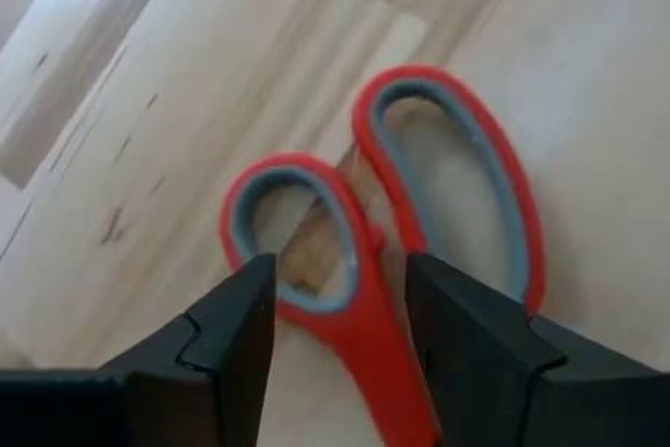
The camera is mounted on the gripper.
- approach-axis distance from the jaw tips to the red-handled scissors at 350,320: 0.007 meters.
